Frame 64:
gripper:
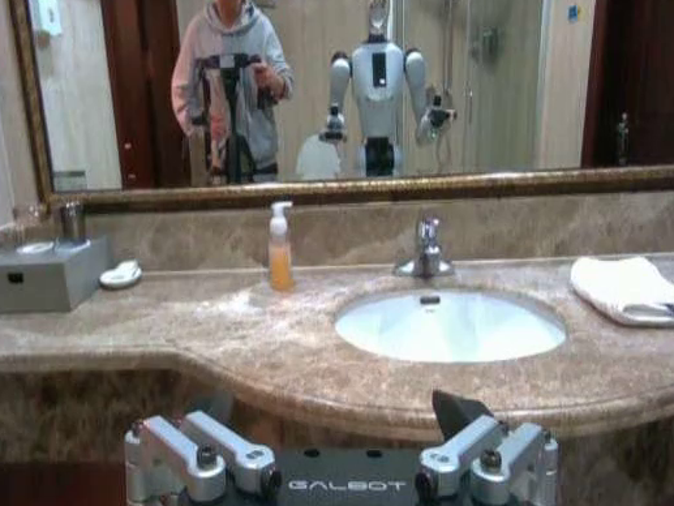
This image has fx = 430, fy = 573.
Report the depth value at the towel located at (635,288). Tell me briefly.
654 mm from the camera.
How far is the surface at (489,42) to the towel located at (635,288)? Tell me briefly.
Roughly 2058 mm in a straight line.
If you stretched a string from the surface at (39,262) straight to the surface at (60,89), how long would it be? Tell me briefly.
468 mm or so.
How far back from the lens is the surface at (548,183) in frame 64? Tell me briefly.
Somewhere near 845 mm.
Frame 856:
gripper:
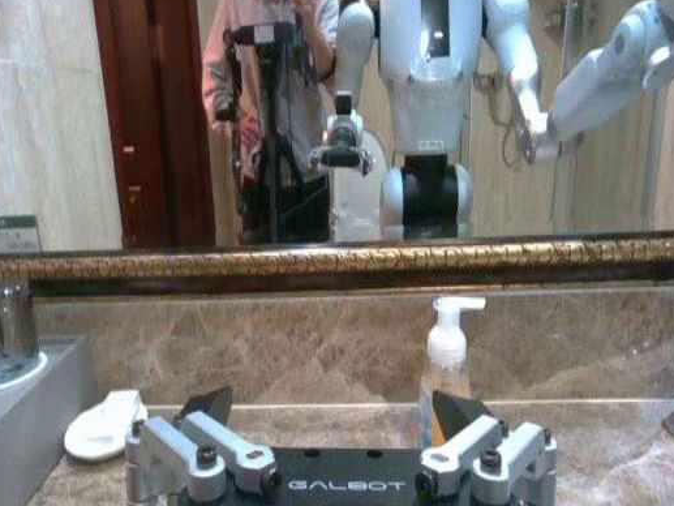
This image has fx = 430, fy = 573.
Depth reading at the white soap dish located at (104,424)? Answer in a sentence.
It's 392 mm away.
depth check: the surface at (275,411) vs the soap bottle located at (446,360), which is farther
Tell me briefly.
The surface at (275,411).
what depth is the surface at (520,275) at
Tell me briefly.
420 mm, roughly.
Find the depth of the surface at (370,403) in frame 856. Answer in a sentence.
It's 442 mm away.
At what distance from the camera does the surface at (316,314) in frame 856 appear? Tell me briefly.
Close to 429 mm.
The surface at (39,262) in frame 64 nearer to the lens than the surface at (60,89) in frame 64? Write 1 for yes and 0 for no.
1
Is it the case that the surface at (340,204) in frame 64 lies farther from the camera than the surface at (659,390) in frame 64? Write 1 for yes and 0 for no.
1
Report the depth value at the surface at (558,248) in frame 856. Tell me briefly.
Estimated at 414 mm.
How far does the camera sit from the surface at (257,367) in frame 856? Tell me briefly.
Somewhere near 438 mm.
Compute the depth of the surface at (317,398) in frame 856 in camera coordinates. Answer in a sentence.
I'd estimate 443 mm.
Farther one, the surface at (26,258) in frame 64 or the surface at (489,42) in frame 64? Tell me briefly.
The surface at (489,42) in frame 64, by depth.
